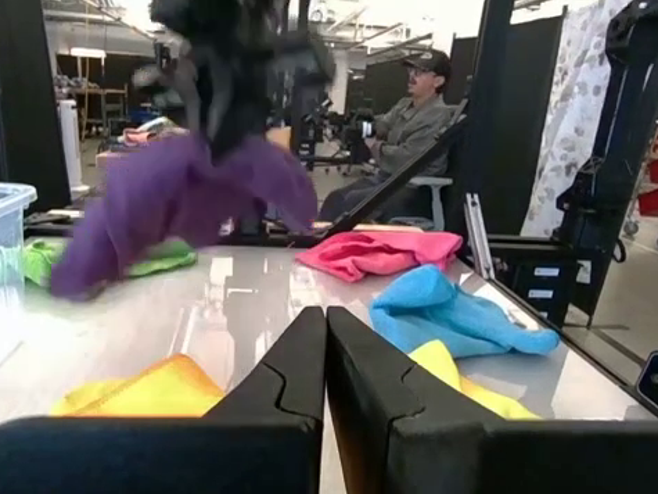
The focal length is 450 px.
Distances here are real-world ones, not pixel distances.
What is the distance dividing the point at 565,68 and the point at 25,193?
10.705ft

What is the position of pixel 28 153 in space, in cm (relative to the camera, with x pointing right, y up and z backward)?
(-217.2, 67.7, -303.2)

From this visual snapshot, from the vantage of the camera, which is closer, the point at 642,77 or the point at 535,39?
the point at 642,77

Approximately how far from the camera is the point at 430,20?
165.33 inches

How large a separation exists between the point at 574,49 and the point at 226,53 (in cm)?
314.4

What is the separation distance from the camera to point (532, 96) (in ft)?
10.140

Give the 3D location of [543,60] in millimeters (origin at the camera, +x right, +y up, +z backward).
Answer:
(1388, 1215, -3054)

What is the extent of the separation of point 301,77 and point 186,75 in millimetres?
92

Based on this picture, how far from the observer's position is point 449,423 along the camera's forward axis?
0.188 feet

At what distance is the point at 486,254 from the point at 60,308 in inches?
24.56

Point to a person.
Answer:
[416,124]

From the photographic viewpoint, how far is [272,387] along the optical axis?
65 millimetres

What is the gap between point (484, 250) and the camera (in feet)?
2.475

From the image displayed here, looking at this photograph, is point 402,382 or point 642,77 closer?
point 402,382

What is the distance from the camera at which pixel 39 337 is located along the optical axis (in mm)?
424

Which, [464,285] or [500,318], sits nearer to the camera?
[500,318]

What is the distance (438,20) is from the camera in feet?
13.786

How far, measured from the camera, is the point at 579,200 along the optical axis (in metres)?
0.851
